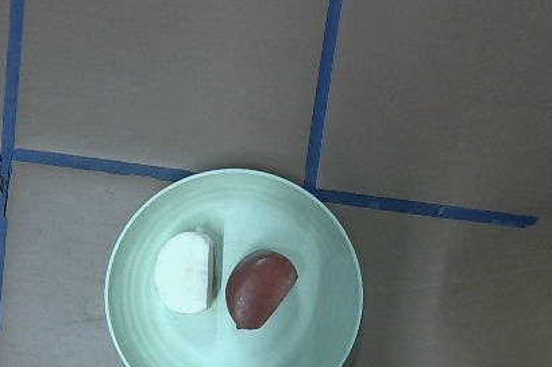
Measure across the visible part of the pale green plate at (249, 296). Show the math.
Physical size ≈ 19.9 cm
Edges: (105, 296), (362, 296)
Apparent size = 362 - 105 = 257 px
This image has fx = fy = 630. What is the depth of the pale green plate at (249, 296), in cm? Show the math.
Depth = focal length × physical size / apparent size = 630 × 19.9 / 257 = 48.8 cm
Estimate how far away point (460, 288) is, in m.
0.51
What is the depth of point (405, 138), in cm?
49.7
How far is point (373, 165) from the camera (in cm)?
50.0
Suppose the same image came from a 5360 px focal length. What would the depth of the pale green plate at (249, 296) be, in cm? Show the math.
Depth = focal length × physical size / apparent size = 5360 × 19.9 / 257 = 415.0 cm
